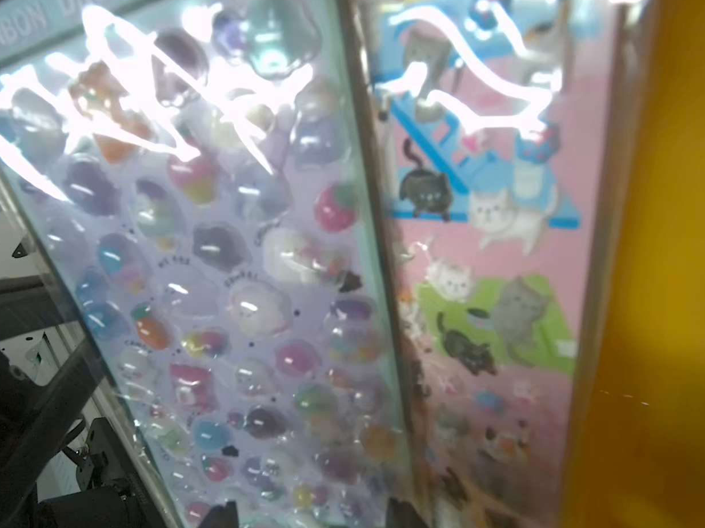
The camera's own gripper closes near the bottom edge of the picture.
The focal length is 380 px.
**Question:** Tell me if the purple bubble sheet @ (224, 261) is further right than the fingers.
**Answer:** no

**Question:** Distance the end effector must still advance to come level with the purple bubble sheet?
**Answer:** approx. 21mm

